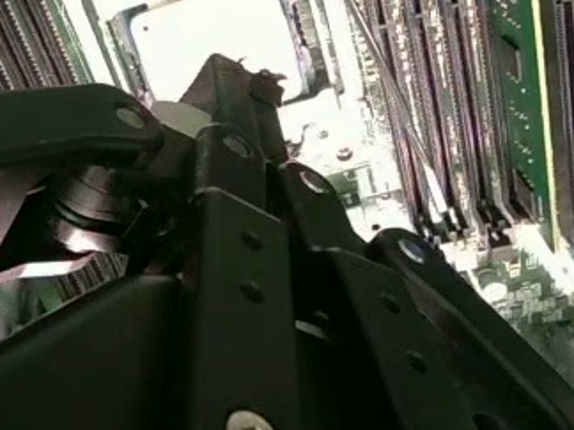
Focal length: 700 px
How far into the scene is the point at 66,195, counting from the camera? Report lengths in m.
0.108 m.
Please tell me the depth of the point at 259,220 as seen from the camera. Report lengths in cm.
10.3 cm.
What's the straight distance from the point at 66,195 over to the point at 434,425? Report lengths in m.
0.063 m.
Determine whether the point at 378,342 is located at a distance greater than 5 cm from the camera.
Yes.
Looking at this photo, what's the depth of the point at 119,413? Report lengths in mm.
71 mm.
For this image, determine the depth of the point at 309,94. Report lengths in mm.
211 mm.
